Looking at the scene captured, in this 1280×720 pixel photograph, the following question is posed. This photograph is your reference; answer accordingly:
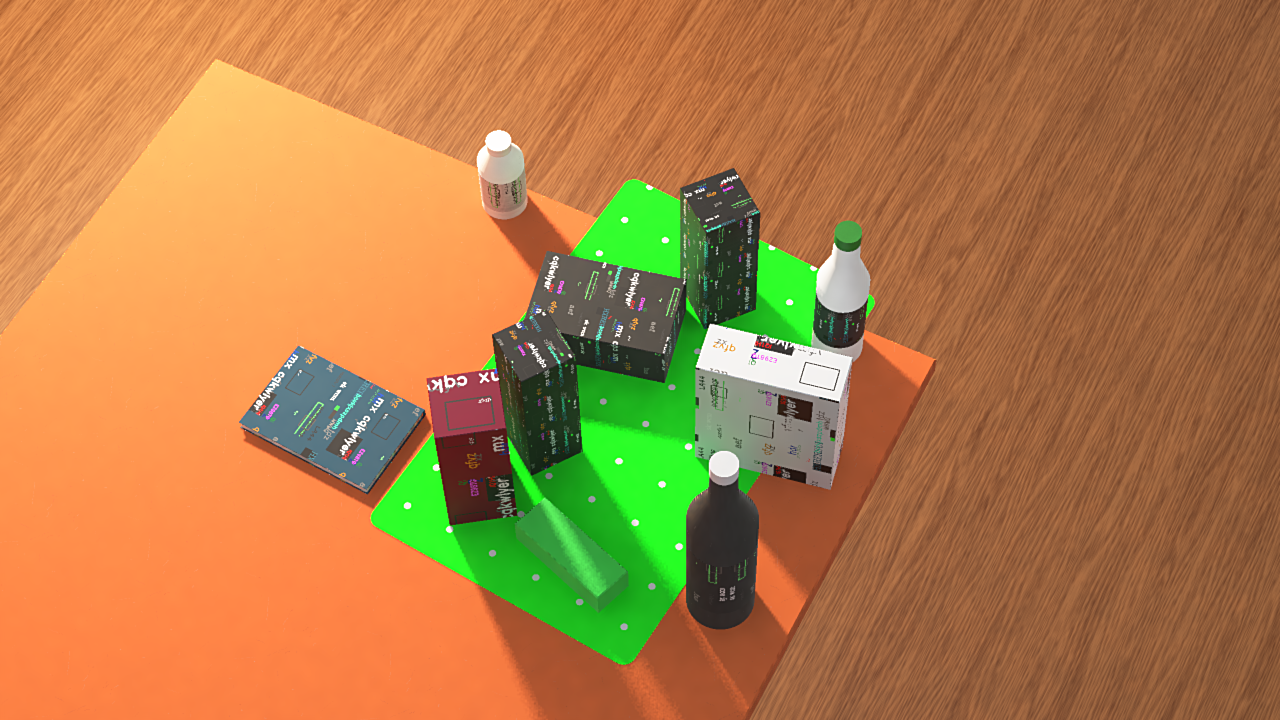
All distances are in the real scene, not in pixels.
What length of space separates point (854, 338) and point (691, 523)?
0.394 meters

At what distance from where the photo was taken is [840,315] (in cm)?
268.3

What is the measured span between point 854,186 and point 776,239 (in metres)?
0.173

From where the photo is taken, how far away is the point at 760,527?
266.6cm

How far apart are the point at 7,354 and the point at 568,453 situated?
2.235 feet

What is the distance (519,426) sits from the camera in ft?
8.668

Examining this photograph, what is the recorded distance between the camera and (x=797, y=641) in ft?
11.713

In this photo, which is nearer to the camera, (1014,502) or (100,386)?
(100,386)

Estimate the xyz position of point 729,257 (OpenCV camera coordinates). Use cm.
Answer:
(10.2, -11.6, 269.9)

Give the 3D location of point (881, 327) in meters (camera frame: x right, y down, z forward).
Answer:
(0.393, -0.053, 3.864)

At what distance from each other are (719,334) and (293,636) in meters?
0.572

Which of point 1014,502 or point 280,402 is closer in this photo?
point 280,402

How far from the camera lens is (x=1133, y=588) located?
11.838 ft

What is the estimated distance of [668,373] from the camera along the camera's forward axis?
9.102ft

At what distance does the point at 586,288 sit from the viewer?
276.3 cm

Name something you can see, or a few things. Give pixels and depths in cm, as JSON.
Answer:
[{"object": "bottle", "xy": [721, 548], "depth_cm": 244.0}, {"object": "block", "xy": [571, 555], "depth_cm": 260.8}]

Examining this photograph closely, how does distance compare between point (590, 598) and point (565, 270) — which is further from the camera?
point (565, 270)

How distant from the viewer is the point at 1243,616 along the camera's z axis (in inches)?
140.97
